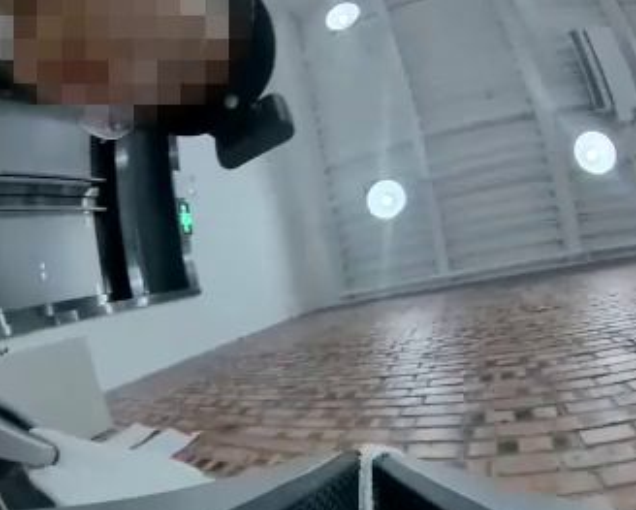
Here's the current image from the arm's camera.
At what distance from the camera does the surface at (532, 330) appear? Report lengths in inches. 40.9 inches.
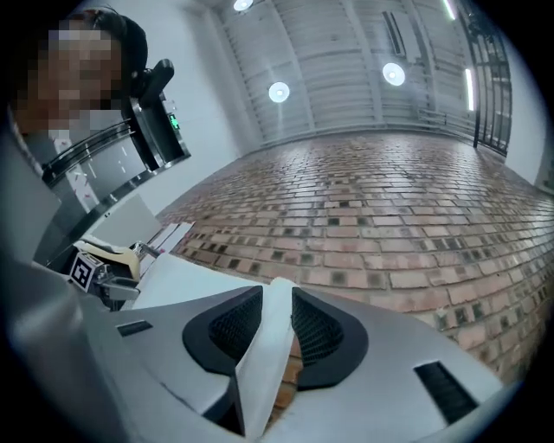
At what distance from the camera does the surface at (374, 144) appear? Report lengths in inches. 50.7 inches.
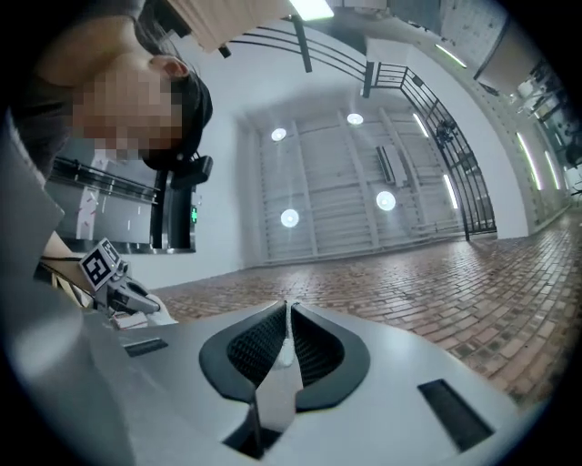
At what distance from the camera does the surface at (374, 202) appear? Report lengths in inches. 155.7 inches.
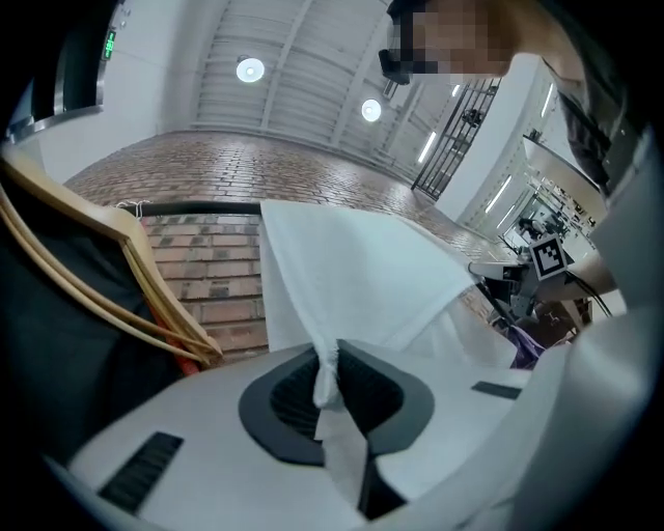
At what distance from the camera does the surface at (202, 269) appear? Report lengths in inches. 13.4 inches.
